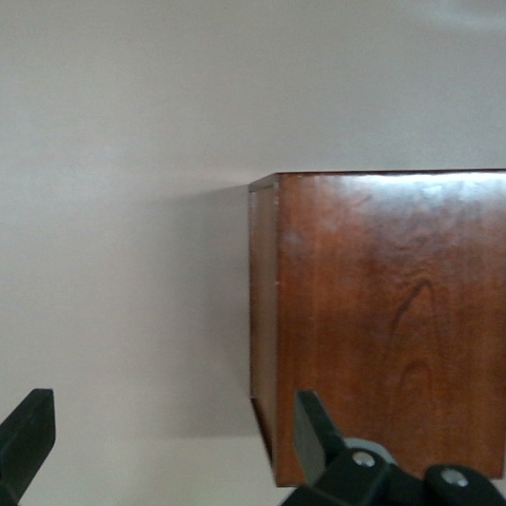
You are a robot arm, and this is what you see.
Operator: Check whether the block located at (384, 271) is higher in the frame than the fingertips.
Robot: Yes
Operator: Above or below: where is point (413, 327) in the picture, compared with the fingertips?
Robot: Above
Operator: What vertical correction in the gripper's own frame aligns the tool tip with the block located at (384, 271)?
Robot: Up by 25 mm
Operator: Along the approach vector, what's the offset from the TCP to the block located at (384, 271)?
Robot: 265 mm
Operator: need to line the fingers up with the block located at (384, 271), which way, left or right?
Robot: Right
